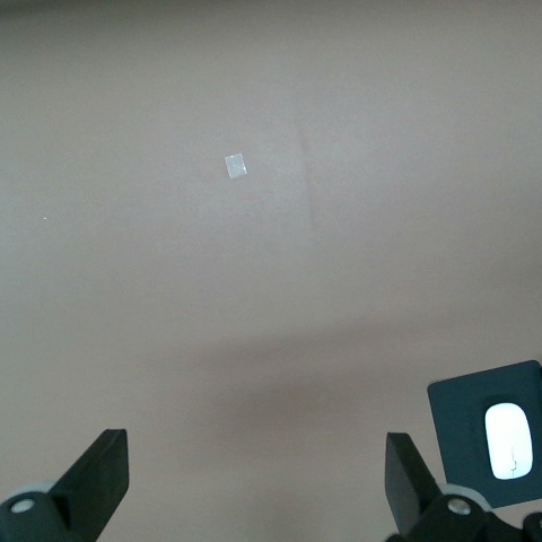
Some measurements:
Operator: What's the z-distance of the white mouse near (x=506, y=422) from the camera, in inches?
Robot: 24.2 inches
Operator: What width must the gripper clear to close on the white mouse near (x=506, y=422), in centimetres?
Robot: 5.8 centimetres
